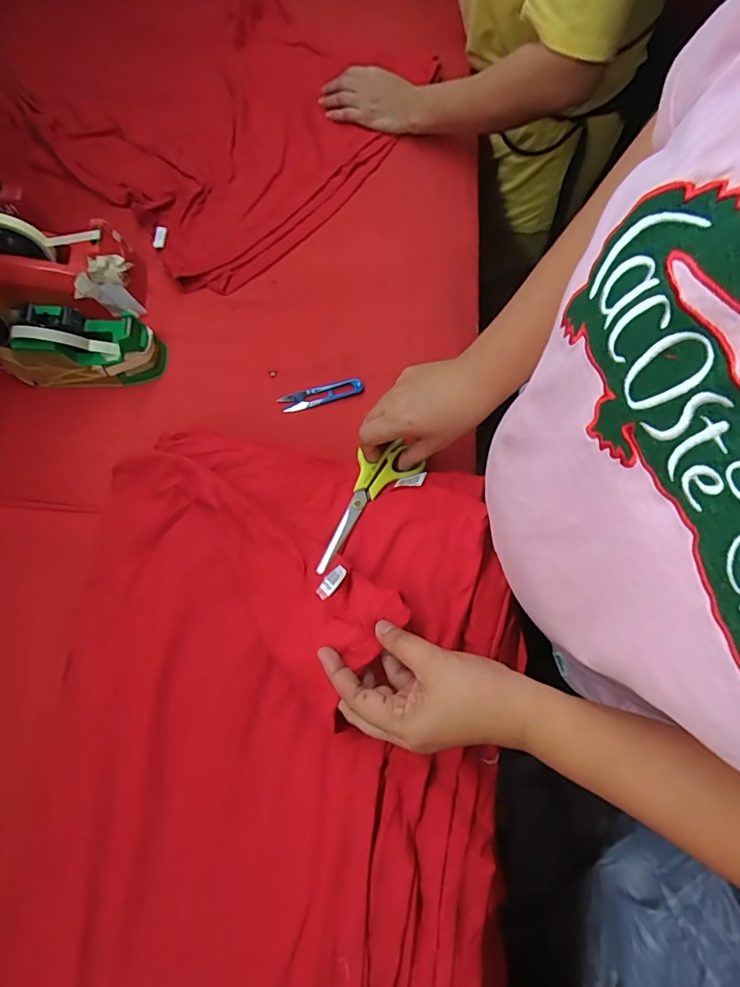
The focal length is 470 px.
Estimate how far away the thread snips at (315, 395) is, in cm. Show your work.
Edges: (279, 405), (364, 383)
Actual span across the view ~ 10.6 cm
Span in the image = sqrt((364 - 279)**2 + (405 - 383)**2) = 88 px
Distance from the camera = focal length * actual span / span in the image = 470 * 10.6 / 88 = 56.6 cm
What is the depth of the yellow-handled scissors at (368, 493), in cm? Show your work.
Edges: (425, 463), (315, 572)
Actual span across the view ~ 16.5 cm
Span in the image = sqrt((425 - 315)**2 + (572 - 463)**2) = 155 px
Distance from the camera = focal length * actual span / span in the image = 470 * 16.5 / 155 = 50.0 cm
